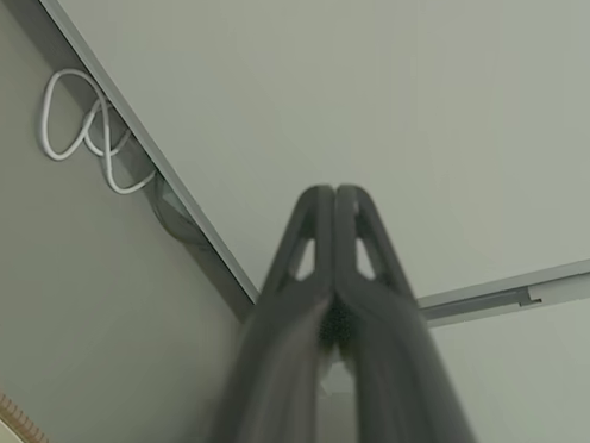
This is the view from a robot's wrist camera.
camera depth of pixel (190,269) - 96.9 cm.
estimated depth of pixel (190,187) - 86.8 cm.
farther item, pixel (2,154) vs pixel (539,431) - Pixel (539,431).
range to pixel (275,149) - 80.0 cm.
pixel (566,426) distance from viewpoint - 109.0 cm.
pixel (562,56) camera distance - 65.1 cm.
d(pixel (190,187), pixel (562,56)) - 53.6 cm.
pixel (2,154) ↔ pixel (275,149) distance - 32.7 cm.
